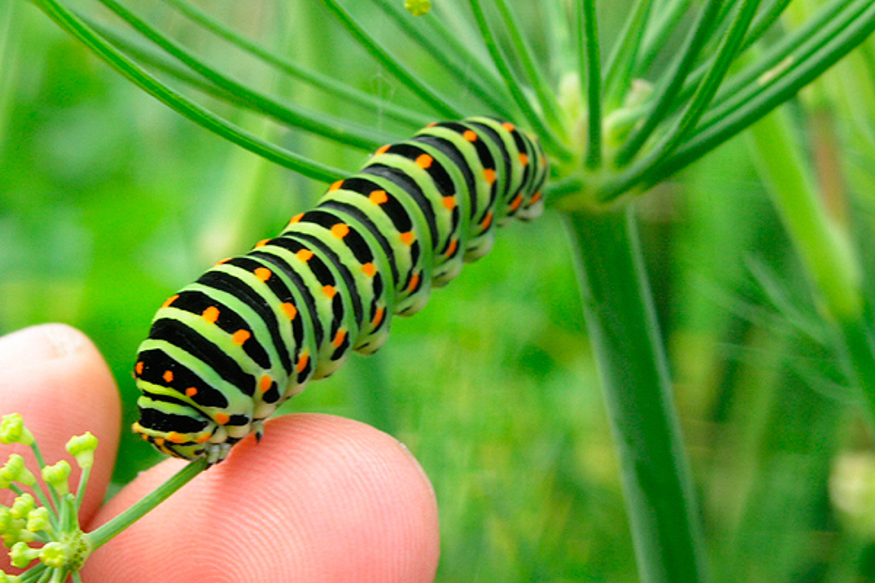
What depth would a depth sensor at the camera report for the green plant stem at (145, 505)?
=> ~10.1 cm
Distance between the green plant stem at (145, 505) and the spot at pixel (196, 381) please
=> ~1.4 cm
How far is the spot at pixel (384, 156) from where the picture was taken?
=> ~13.1 cm
